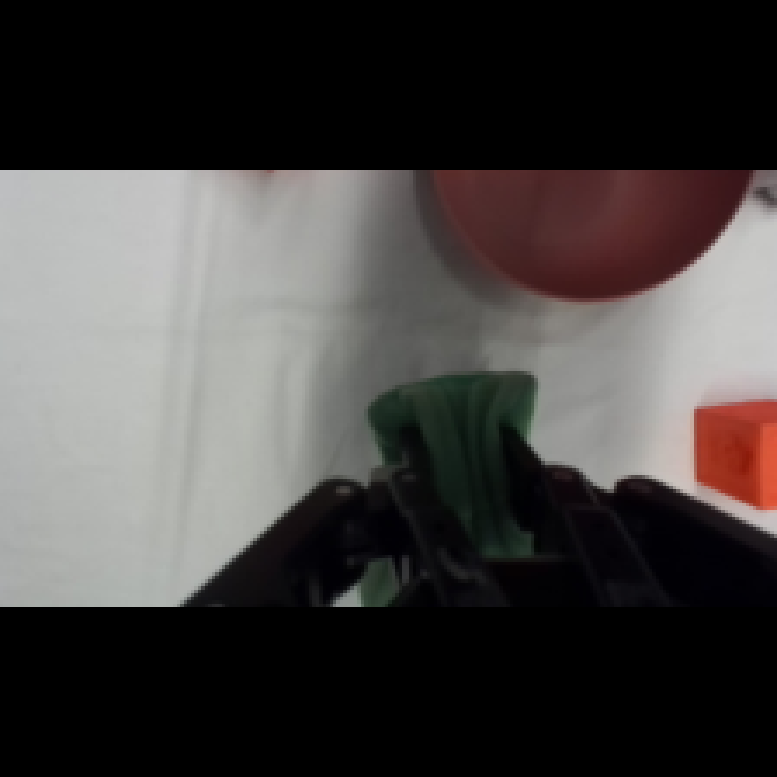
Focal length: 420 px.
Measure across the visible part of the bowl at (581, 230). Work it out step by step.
Actual size ≈ 14.0 cm
Edges: (456, 235), (716, 235)
Size in the image = 716 - 456 = 260 px
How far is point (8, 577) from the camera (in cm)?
29.9
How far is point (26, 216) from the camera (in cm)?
26.6
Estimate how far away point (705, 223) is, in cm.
23.3
